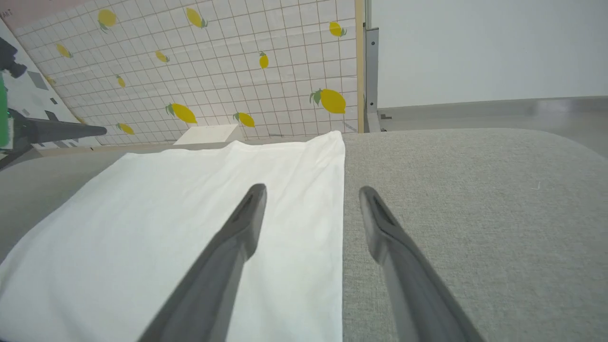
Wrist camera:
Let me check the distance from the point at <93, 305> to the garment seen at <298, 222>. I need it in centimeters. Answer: 17.1
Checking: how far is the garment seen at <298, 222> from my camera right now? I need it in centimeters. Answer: 20.4
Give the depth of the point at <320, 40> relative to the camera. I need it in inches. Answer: 24.9
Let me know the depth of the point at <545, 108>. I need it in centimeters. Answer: 79.1
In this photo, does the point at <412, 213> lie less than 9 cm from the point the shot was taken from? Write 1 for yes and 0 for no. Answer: 0
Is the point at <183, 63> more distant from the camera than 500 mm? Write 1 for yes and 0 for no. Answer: 1
